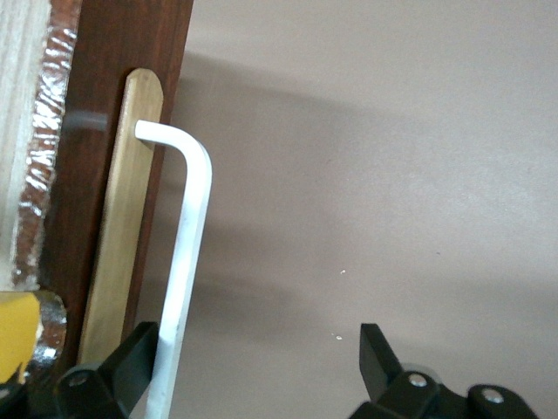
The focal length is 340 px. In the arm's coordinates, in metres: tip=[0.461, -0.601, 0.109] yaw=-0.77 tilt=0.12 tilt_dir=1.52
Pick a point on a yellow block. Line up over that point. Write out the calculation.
Yellow block: pixel (20, 310)
Where the gripper would land: (281, 287)
Error right in the image ≈ -0.070 m
Error up in the image ≈ 0.032 m (measured parallel to the ground, though from here the point appears below the landing spot)
Image right, in the arm's axes = (cos(yaw), sin(yaw)) = (cos(-0.77), sin(-0.77)) = (0.718, -0.696)
Image up, in the arm's axes = (-sin(yaw), cos(yaw)) = (0.696, 0.718)
Move = error right × image right + error up × image up = -0.070 × (0.718, -0.696) + 0.032 × (0.696, 0.718) = (-0.028, 0.072) m
Target = tip + move = (0.461, -0.601) + (-0.028, 0.072) = (0.433, -0.529) m
Distance to move = √((-0.028)² + 0.072²) = 0.077 m
Lined up before moving (within 0.02 m)? 0.077 ≥ 0.02, so no
